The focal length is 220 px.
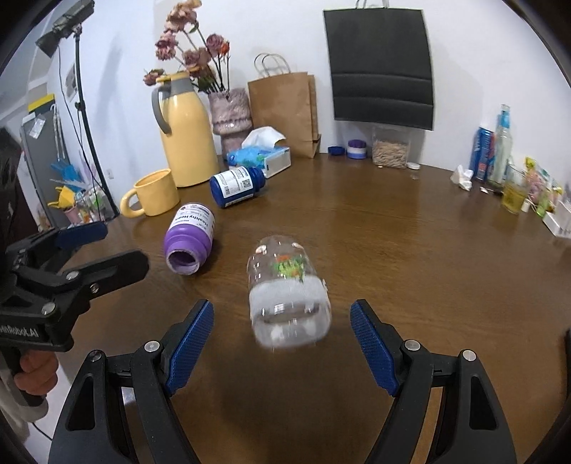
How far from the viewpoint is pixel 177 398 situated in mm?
140

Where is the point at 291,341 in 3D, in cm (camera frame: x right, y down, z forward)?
(0.7, 8.4, 17.2)

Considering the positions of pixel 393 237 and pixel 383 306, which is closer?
pixel 383 306

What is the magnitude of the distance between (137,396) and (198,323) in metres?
0.05

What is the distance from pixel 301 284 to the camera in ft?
0.52

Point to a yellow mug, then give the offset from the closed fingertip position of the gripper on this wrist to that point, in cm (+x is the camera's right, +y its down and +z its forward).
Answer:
(153, 193), offset (-27.0, -13.9, 26.7)

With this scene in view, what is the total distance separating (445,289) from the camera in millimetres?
198

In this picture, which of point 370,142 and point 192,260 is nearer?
point 192,260

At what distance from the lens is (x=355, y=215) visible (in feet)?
1.10

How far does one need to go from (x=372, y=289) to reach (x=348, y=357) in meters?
0.08

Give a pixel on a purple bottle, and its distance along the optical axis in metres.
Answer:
[189,239], 0.239 metres

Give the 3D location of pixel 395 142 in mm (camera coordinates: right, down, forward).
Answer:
(294, -257, 473)

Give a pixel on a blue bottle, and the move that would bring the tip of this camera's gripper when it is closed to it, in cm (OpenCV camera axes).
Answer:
(236, 186), offset (-8.2, -13.4, 24.0)

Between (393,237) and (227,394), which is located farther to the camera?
(393,237)

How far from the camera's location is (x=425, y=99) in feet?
1.09

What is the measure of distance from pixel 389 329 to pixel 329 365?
0.336ft

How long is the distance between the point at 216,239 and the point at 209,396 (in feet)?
0.75

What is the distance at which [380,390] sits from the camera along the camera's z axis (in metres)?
0.13

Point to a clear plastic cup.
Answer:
[287, 291]

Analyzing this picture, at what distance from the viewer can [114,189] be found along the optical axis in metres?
1.31

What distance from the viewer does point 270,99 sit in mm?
558
